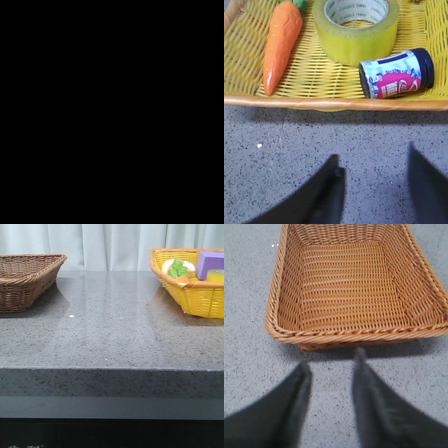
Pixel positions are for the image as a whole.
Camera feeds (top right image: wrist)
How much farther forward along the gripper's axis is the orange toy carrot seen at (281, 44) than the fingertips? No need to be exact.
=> 20 cm
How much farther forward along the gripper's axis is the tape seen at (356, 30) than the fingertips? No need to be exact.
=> 19 cm
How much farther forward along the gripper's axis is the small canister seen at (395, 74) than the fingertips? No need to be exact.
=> 15 cm
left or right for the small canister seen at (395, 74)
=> right
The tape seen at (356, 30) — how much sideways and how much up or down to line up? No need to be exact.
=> left by 2 cm, up by 6 cm
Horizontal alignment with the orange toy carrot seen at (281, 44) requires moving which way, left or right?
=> left
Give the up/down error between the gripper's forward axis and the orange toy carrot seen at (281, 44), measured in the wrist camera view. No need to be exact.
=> up by 4 cm
